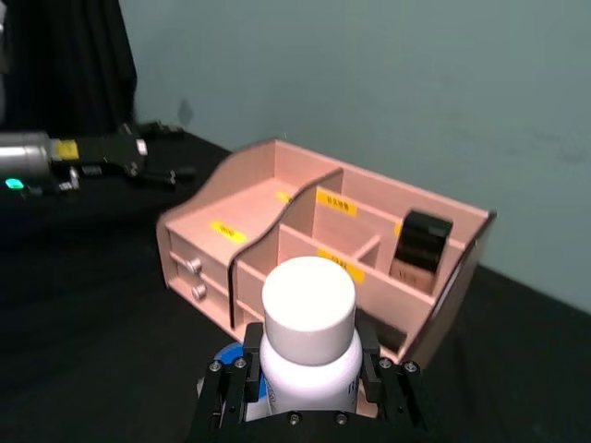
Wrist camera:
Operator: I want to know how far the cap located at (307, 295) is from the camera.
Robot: about 12.9 cm
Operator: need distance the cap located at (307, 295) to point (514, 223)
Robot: about 43.6 cm
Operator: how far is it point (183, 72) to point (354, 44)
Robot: about 47.7 cm
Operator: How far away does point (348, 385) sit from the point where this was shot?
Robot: about 13.4 cm
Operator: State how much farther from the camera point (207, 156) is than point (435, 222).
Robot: about 49.1 cm
